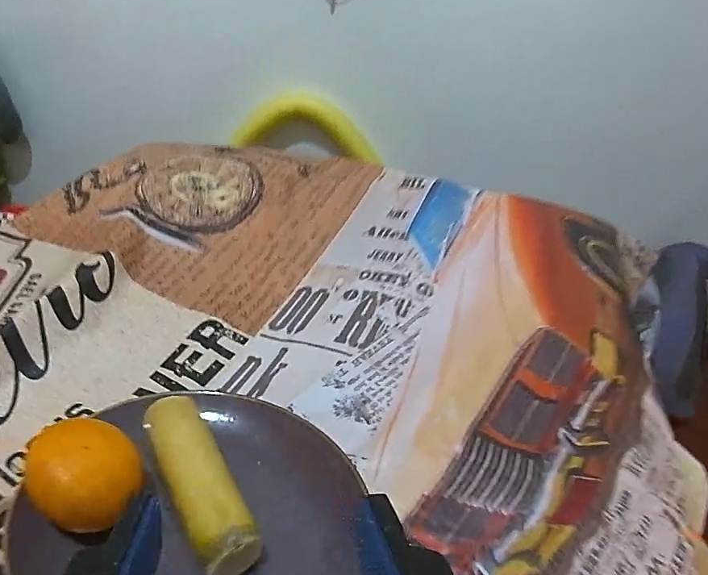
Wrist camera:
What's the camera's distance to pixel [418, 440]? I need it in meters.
0.29
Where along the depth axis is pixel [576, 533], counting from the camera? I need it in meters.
0.25
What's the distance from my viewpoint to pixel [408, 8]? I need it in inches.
41
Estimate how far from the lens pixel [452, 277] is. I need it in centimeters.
42
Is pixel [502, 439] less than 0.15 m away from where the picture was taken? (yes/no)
no
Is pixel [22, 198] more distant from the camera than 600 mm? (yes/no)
yes
